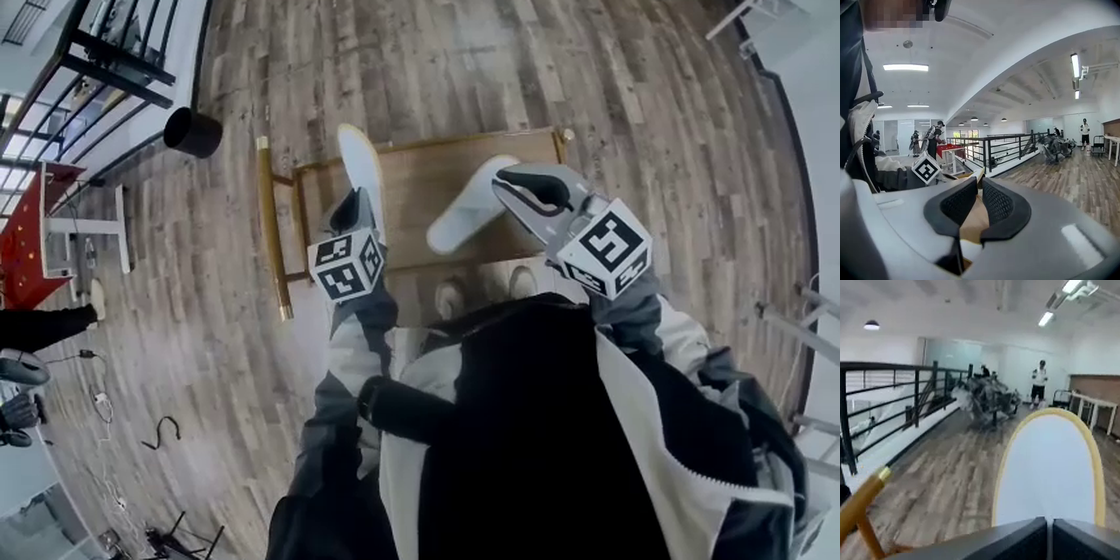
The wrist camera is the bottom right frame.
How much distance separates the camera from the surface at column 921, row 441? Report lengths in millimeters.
2623mm.
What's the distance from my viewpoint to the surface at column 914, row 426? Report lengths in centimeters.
293.1cm.
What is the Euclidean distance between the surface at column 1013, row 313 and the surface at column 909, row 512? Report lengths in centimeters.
612.9cm.
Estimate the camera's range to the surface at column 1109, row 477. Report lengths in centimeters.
162.4cm.
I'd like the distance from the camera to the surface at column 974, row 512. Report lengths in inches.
50.4in.
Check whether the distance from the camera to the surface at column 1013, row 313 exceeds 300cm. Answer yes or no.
Yes.
